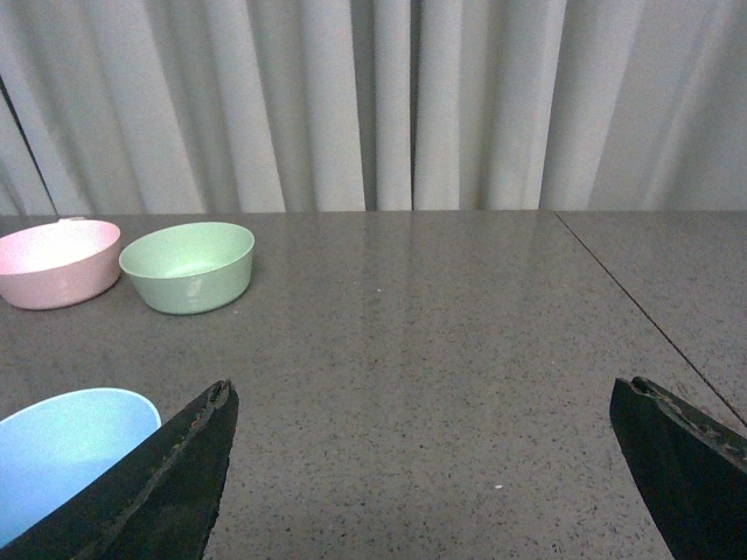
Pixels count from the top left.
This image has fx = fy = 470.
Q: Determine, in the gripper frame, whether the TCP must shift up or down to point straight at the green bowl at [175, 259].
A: For pointing at the green bowl at [175, 259], the required vertical shift in the gripper's frame is down.
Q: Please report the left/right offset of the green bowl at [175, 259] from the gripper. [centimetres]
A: That's 21.4 centimeters to the left.
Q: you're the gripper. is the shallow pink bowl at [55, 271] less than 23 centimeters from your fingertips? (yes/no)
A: No
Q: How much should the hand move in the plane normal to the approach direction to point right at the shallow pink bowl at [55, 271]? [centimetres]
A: Move the gripper 28.5 centimeters to the left and 12.0 centimeters down.
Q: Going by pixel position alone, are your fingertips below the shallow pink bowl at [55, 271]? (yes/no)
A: Yes.
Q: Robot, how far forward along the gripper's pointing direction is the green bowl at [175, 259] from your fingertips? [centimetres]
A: About 35.1 centimeters, forward only.
